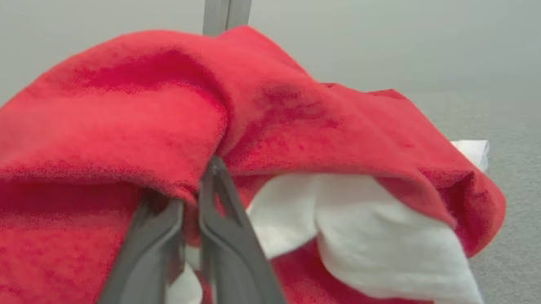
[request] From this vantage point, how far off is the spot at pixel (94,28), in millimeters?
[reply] Approximately 605 millimeters
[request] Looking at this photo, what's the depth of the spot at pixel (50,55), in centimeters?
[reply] Approximately 59.6 centimeters
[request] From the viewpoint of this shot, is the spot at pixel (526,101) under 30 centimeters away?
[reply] No
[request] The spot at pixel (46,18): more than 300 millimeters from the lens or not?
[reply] Yes
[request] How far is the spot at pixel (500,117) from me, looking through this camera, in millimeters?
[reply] Approximately 523 millimeters
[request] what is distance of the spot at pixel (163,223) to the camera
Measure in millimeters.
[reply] Approximately 80 millimeters
